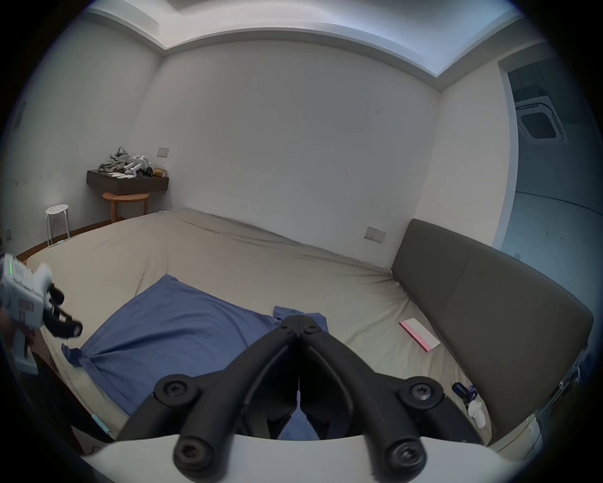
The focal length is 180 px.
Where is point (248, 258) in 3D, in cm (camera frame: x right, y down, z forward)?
(-28.5, 9.1, 93.4)

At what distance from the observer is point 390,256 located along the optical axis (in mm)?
1427

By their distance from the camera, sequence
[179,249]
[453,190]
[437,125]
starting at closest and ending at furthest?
[179,249], [453,190], [437,125]

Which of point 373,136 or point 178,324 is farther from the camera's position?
point 373,136

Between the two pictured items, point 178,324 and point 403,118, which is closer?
point 178,324

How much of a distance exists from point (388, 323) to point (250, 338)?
605 millimetres

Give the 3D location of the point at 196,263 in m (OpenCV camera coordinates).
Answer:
(-0.479, 0.098, 0.716)

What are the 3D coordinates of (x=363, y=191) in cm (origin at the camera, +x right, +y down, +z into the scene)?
(48.2, -39.4, 130.6)

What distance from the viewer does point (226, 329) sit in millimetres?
457

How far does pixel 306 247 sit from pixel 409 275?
2.614 feet

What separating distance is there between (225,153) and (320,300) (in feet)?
4.422

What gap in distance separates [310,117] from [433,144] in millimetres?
1090

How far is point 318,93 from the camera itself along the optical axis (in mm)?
1108

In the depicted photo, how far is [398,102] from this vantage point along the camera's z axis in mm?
1060

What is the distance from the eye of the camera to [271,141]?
125.1 cm

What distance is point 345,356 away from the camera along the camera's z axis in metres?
0.065

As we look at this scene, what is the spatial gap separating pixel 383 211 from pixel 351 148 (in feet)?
1.856

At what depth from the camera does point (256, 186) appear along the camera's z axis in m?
1.360

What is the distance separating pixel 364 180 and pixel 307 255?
0.730 metres

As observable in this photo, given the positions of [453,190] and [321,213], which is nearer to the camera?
[453,190]

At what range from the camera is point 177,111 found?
1179mm

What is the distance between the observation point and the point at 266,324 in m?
0.525

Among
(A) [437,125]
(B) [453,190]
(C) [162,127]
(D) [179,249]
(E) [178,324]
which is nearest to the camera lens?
(E) [178,324]
